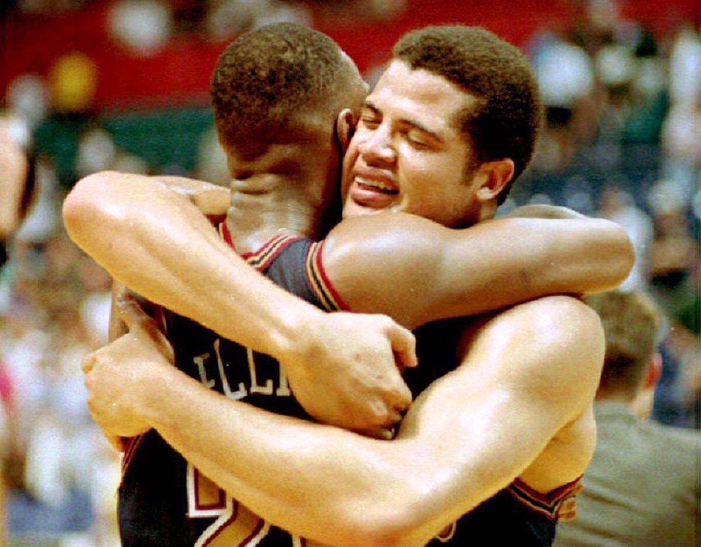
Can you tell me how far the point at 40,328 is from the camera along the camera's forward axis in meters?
19.1

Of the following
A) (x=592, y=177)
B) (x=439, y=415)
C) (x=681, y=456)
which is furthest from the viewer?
(x=592, y=177)

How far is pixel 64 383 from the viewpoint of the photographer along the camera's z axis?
1722cm

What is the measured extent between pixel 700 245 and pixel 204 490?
10.7 metres

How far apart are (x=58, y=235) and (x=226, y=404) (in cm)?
1842

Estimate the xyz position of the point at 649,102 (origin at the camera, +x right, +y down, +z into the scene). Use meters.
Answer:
(2.31, -1.32, 16.37)

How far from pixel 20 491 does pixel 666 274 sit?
18.0ft

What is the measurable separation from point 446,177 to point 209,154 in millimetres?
17068

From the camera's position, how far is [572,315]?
387cm

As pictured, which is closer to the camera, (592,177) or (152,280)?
(152,280)

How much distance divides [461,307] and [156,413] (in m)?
0.59

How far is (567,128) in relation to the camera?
16844 mm

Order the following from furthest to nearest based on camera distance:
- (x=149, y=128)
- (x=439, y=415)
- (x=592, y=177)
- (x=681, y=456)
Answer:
(x=149, y=128) → (x=592, y=177) → (x=681, y=456) → (x=439, y=415)

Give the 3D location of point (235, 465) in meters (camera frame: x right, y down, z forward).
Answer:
(-0.20, 0.33, 3.68)

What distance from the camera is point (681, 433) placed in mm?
7285

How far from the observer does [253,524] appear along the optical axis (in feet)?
12.8

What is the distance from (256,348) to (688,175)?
12042mm

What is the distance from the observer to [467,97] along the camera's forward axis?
4133 millimetres

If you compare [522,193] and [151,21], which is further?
[151,21]

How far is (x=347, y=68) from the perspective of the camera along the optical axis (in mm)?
4340

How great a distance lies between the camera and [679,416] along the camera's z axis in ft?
41.8

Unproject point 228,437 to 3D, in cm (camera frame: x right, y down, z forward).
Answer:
(-21, 29, 371)
